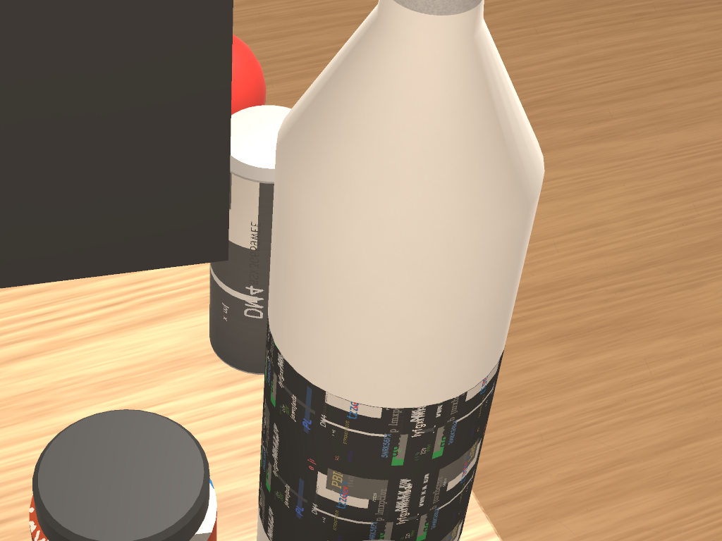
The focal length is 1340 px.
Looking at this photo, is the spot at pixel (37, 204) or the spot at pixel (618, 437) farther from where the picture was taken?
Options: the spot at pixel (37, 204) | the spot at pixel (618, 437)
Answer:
the spot at pixel (618, 437)
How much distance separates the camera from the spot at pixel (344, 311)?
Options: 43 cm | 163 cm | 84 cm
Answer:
43 cm
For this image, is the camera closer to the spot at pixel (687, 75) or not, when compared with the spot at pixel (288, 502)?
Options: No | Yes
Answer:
No
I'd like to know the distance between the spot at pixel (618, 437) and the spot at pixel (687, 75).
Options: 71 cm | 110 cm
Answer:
71 cm
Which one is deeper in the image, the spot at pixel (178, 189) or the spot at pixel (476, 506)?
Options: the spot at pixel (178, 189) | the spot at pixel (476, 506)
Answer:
the spot at pixel (476, 506)
